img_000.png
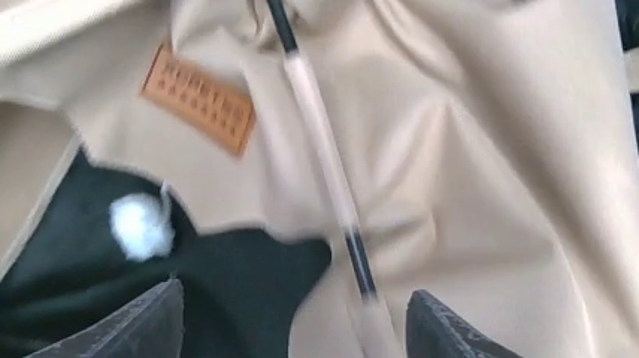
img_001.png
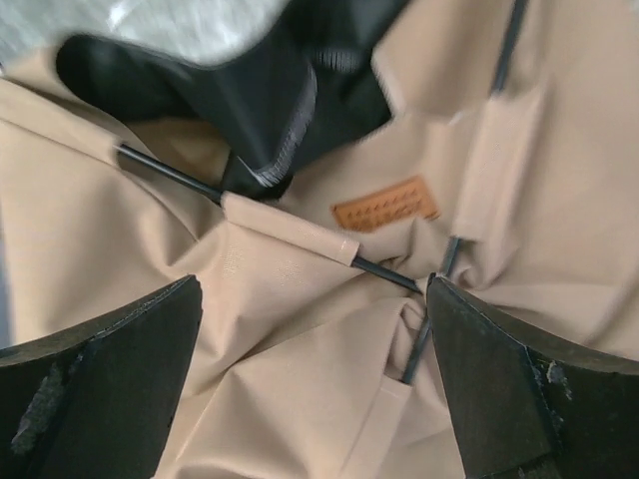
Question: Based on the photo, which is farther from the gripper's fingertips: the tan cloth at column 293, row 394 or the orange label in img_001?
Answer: The orange label.

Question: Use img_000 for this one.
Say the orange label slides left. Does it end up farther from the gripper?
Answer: Yes.

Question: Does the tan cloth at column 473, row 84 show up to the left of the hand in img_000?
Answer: No.

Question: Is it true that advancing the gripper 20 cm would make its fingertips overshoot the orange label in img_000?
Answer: Yes.

